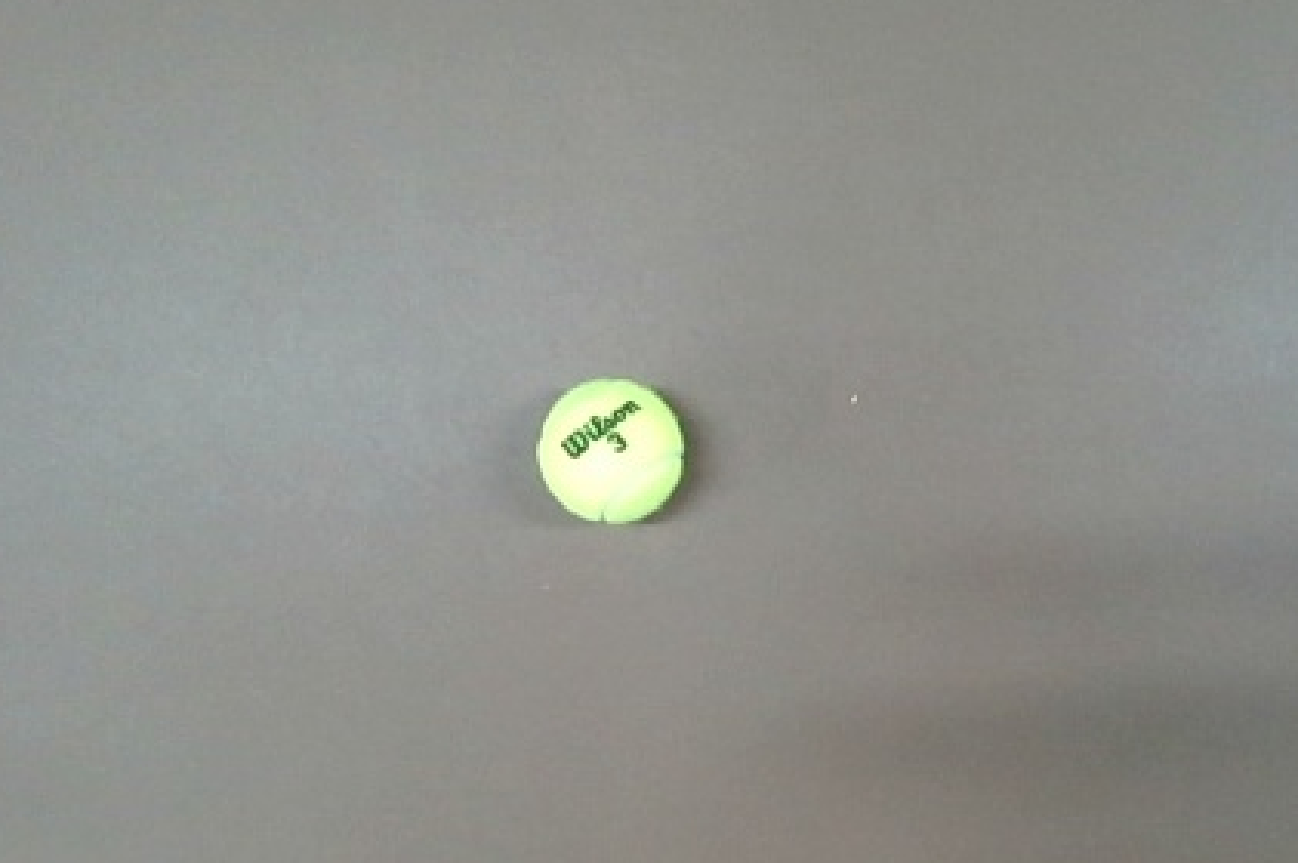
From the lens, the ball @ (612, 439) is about 55cm away.
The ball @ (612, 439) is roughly 7cm across.
